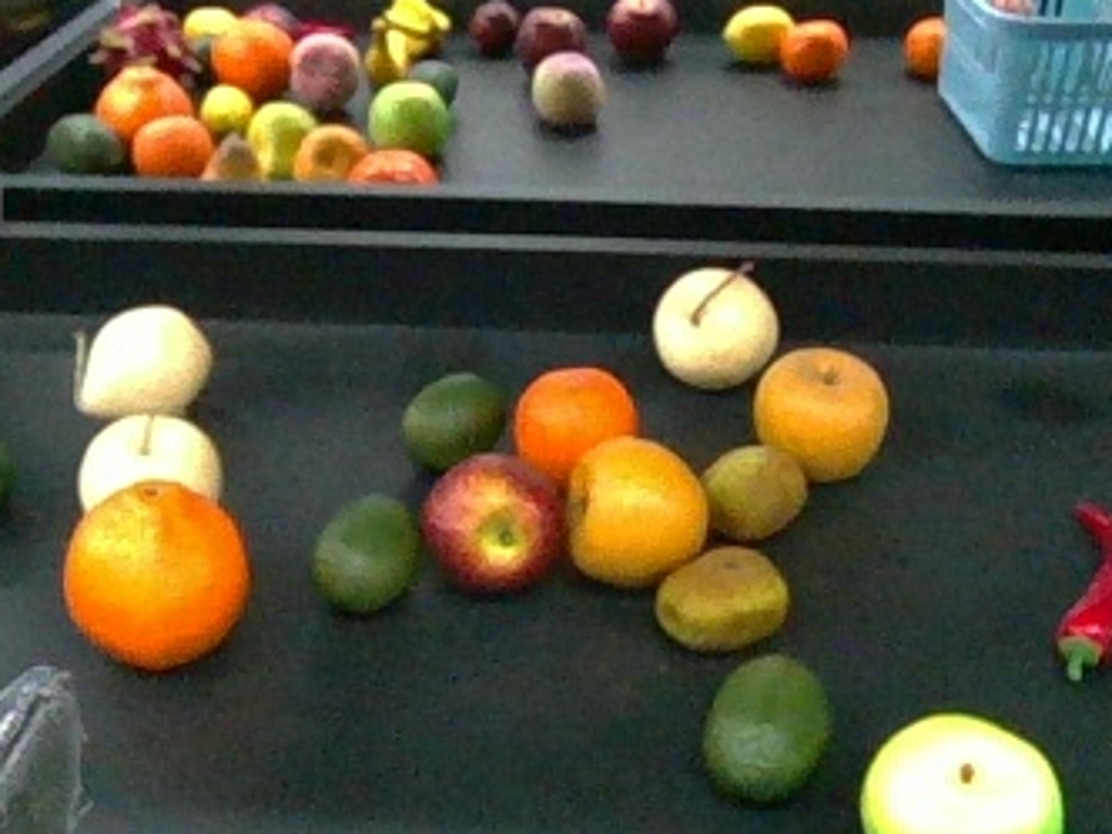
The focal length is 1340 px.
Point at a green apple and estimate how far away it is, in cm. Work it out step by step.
Position in the image: (966, 812)
Edges: (859, 818), (1063, 818)
Apparent size = 1063 − 859 = 204 px
Real size ≈ 8.5 cm
Distance from the camera = focal length × real size ÷ apparent size = 1340 × 8.5 ÷ 204 = 55.8 cm
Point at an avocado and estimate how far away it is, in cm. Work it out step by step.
Position in the image: (768, 731)
Edges: (733, 799), (800, 664)
Apparent size = √((800 − 733)² + (799 − 664)²) = 151 px
Real size ≈ 7.2 cm
Distance from the camera = focal length × real size ÷ apparent size = 1340 × 7.2 ÷ 151 = 63.9 cm
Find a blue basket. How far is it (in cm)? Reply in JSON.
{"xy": [1060, 58], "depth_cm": 132.0}
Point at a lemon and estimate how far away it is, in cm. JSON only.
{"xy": [761, 35], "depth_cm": 166.8}
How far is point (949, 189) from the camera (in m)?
1.32
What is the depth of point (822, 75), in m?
1.62
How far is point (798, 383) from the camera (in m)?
0.86
